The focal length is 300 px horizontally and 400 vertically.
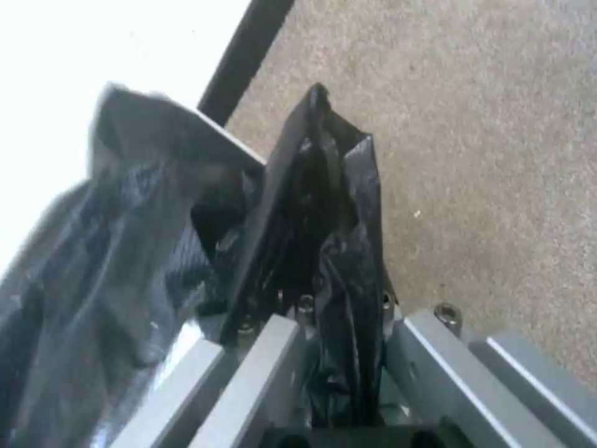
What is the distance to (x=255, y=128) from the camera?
1.450ft

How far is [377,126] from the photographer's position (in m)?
0.341

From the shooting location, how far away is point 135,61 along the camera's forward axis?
1.242ft

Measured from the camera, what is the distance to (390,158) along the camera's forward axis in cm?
32.8

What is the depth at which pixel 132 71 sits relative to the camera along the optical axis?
1.257 feet
